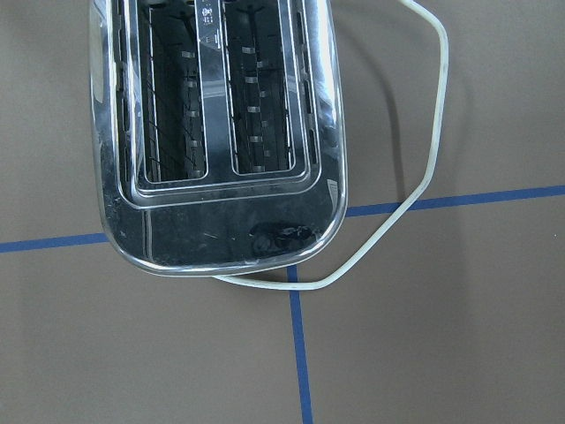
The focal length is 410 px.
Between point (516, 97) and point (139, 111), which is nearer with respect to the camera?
point (139, 111)

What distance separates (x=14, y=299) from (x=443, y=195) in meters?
0.46

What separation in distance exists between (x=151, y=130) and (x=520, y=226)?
1.212ft

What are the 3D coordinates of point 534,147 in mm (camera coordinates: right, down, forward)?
(265, -70, 430)

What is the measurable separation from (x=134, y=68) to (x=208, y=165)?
0.273 ft

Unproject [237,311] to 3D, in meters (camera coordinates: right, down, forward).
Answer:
(-0.046, 0.099, 0.417)

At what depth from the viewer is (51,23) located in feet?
1.51

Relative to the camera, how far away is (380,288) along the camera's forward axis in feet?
1.37

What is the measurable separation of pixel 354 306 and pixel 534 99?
0.29 meters

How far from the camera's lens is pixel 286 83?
25.7cm

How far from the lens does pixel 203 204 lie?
243 mm

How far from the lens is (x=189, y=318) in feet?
1.37

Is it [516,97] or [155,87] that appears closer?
[155,87]

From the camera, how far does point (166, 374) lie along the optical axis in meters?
0.41

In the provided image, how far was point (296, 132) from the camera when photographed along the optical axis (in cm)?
25.1

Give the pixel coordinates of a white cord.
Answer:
[426,177]

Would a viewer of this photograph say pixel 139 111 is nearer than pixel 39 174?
Yes

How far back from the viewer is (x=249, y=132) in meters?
0.34
